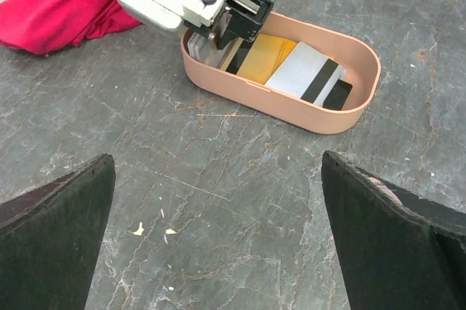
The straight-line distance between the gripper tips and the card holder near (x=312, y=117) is 7.4 inches.
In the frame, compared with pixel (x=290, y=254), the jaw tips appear higher.
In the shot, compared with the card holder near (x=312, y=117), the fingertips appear lower.
